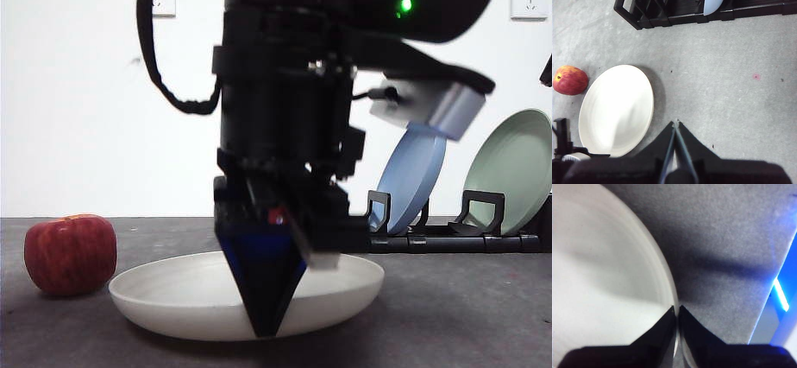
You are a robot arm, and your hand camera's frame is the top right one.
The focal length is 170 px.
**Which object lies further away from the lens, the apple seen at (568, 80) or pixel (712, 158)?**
apple seen at (568, 80)

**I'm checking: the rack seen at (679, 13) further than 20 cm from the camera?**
yes

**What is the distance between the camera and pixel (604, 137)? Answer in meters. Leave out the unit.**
0.388

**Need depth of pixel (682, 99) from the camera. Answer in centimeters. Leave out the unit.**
33.0

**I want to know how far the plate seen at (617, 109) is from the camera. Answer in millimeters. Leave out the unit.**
392

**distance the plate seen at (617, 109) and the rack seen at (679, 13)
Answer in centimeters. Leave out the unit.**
24.9

